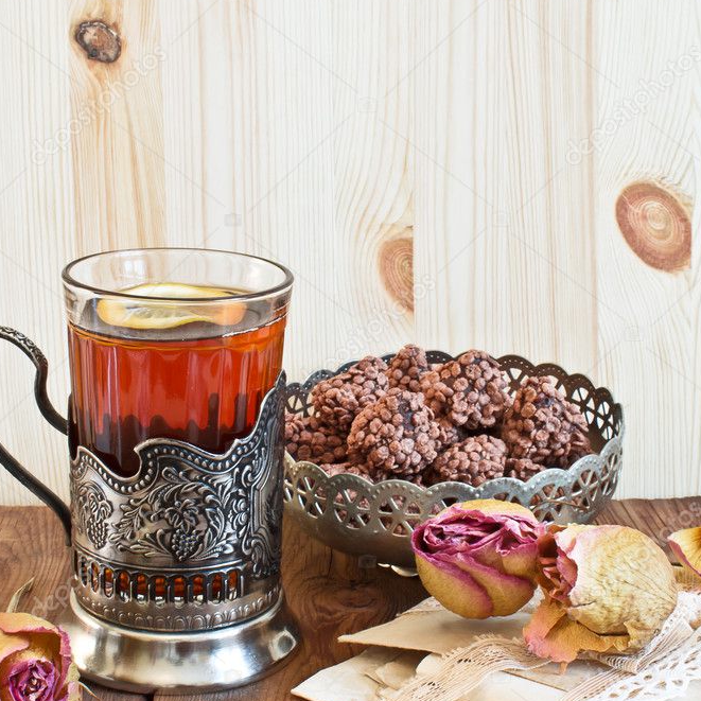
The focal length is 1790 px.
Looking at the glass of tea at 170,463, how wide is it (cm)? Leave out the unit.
8.3
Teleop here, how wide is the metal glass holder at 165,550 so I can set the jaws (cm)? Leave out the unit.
8.8
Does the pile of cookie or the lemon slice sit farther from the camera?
pile of cookie
